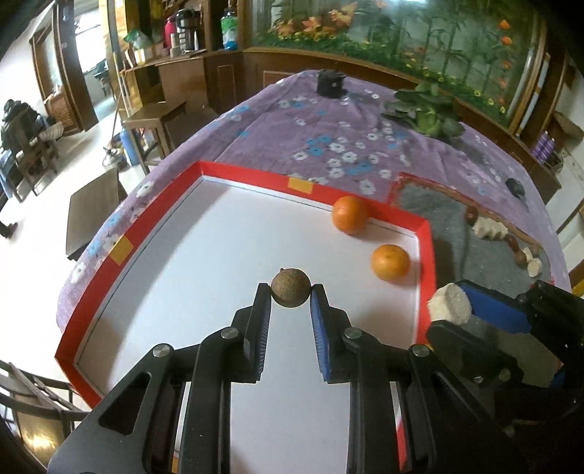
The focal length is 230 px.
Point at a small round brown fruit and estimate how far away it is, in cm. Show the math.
Location: (291, 287)
Edge pixels: (270, 288), (310, 288)
Size in the image = 310 - 270 = 40 px
Physical size ~ 2.1 cm
Distance = focal length * physical size / size in the image = 230 * 2.1 / 40 = 12.1 cm
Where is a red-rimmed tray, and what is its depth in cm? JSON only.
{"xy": [256, 173], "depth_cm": 22.6}
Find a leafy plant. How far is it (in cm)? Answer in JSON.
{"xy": [427, 113], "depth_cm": 33.6}
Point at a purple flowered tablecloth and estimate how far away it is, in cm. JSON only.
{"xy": [329, 120], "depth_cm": 36.4}
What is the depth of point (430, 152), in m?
0.336
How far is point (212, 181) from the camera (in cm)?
24.8
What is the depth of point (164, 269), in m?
0.175
